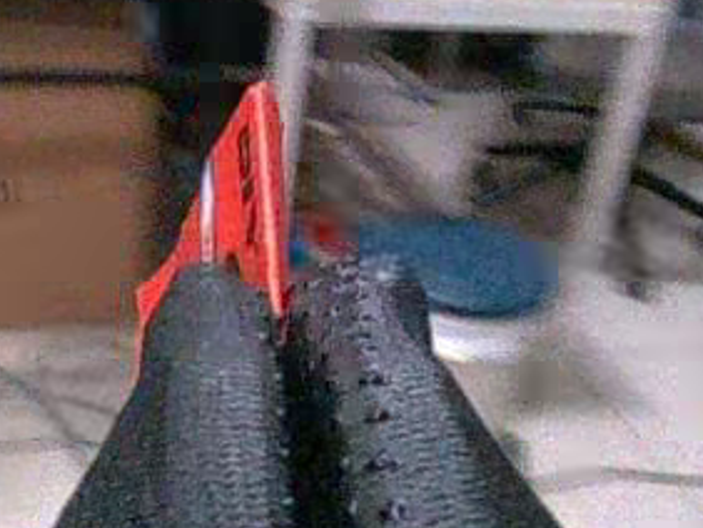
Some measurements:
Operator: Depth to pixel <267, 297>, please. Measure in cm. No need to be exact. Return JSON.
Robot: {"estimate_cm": 9}
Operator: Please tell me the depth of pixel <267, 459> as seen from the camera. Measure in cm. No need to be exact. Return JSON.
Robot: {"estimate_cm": 6}
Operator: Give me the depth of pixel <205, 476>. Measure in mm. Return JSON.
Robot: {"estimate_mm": 62}
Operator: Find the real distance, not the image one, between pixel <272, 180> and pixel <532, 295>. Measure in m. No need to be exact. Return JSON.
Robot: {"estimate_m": 1.18}
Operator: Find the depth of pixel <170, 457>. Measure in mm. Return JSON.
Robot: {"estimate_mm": 63}
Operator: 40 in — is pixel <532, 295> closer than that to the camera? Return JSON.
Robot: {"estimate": false}
